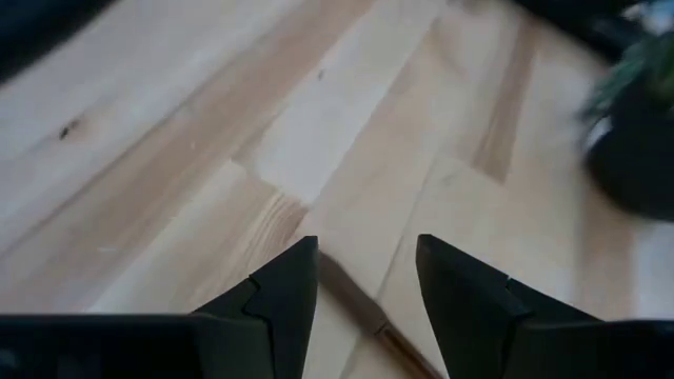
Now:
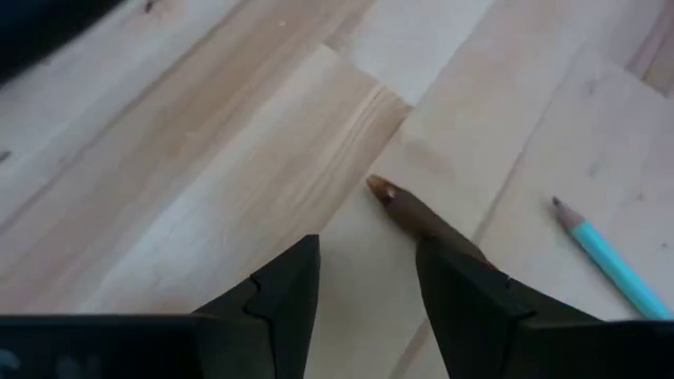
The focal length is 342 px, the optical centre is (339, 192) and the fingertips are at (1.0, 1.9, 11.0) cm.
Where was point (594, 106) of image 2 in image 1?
[452, 195]
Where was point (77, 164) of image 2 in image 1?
out of view
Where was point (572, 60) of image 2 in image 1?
[432, 161]
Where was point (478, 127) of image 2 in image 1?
[364, 220]
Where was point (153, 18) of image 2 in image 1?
[67, 144]
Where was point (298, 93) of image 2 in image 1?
[208, 203]
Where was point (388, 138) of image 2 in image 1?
[288, 237]
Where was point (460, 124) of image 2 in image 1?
[349, 219]
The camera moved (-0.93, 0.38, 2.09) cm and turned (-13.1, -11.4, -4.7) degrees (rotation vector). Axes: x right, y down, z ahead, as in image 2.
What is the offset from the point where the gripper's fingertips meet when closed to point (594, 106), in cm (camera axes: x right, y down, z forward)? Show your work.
In image 1: (452, 195)
Lens distortion: small
Without the rotation = (452, 195) rotated by (13.1, 11.4, 4.7) degrees = (541, 125)
Disparity in x = 541 - 594 = -53 px
Pixels from centre = 541 - 339 = 202 px
Depth = (focal length * move right - pixels from centre * move ahead) / disparity = (342 * (-0.93) - 202 * 2.09) / (-53) = (-318.06 - 422.18) / (-53) = -740.24 / (-53) = 14.0 cm
Right of the camera ≈ 10.6 cm
Down from the camera ≈ -3.6 cm
From the fingertips = (right, down, depth) - fingertips = (10.6, -3.6, 14.0) - (1.0, 1.9, 11.0) = (9.6, -5.5, 3.0) cm
Is that point where the fingertips would close? no
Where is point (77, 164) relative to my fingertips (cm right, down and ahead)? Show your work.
In image 1: out of view, so can't triangulate
Depth by eye ≈ 10.1 cm
Right of the camera = (x - centre x) * depth / focal length = (77 - 339) * 10.1 / 342 = -7.7 cm
Down from the camera = (y - centre y) * depth / focal length = (164 - 192) * 10.1 / 342 = -0.8 cm
From the fingertips = (right, down, depth) - fingertips = (-7.7, -0.8, 10.1) - (1.0, 1.9, 11.0) = (-8.7, -2.7, -0.9) cm
Is that point where the fingertips would close? no
